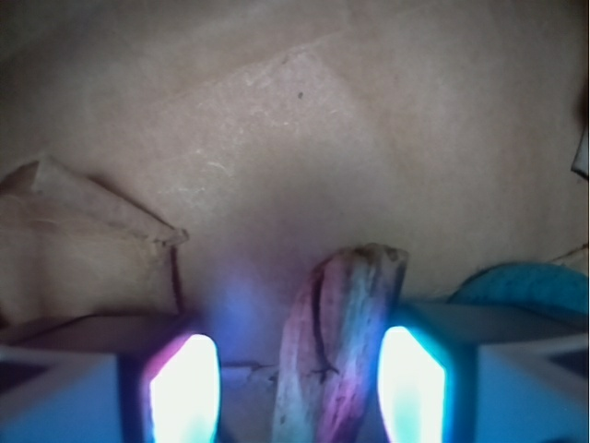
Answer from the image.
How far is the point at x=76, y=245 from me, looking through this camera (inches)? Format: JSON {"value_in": 3.2}
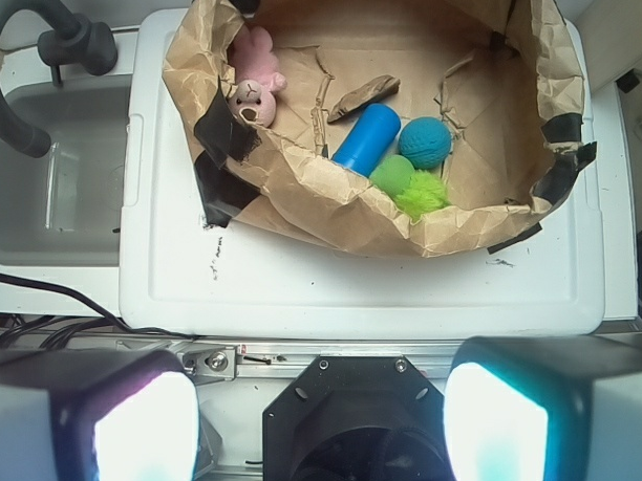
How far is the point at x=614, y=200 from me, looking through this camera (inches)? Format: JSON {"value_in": 11.6}
